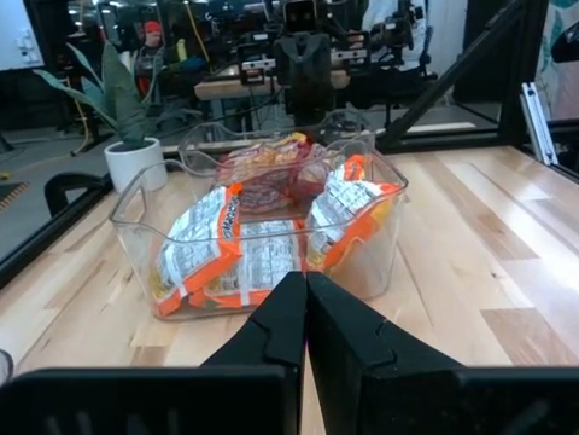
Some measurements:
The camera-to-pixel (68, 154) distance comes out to 4.685 metres.
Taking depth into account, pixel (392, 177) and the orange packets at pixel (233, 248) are 0.164 metres apart.
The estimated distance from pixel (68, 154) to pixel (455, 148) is 5.015 metres.
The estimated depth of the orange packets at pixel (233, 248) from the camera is 0.353 metres.
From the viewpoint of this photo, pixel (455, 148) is 0.776 metres away.
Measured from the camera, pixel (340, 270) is 0.386 metres away.
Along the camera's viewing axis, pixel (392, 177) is 0.377 metres out.
